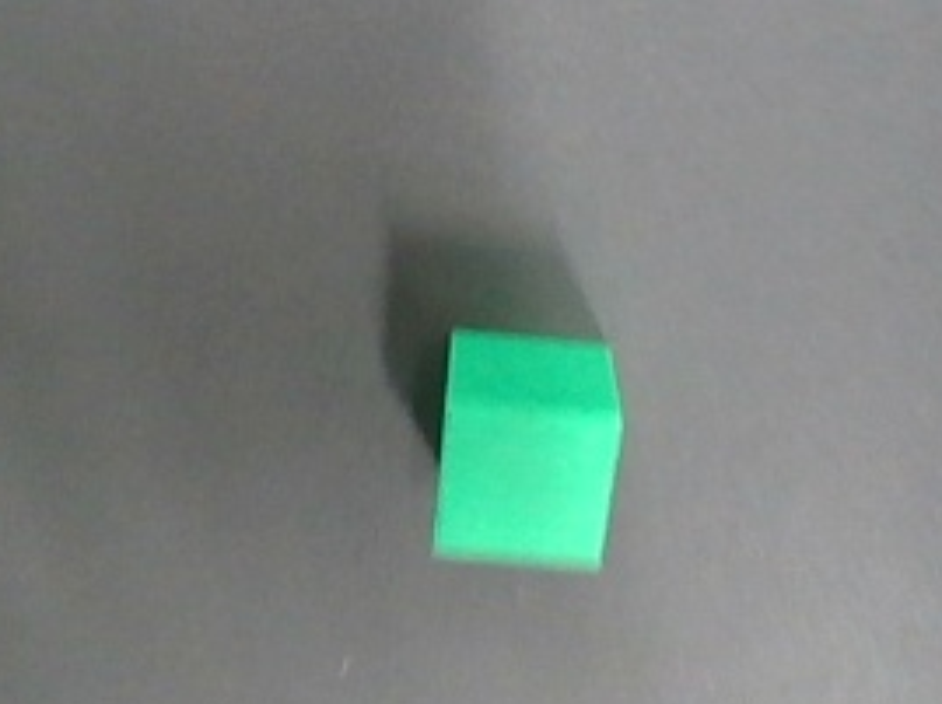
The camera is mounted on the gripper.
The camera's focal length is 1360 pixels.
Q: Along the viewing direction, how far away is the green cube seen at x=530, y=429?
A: about 27 centimeters
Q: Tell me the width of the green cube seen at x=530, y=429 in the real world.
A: about 3 centimeters
